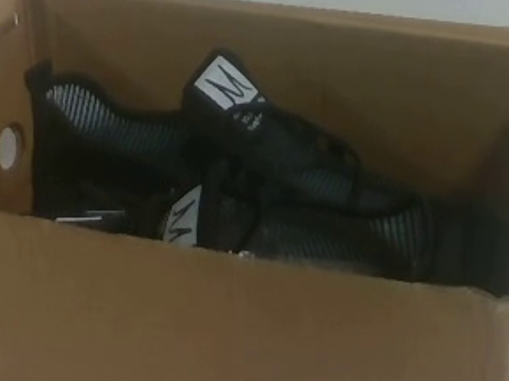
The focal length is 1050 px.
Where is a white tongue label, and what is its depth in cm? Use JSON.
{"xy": [225, 83], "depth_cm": 52.8}
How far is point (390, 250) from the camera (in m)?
0.520
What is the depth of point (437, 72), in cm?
57.0
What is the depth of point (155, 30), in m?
0.607
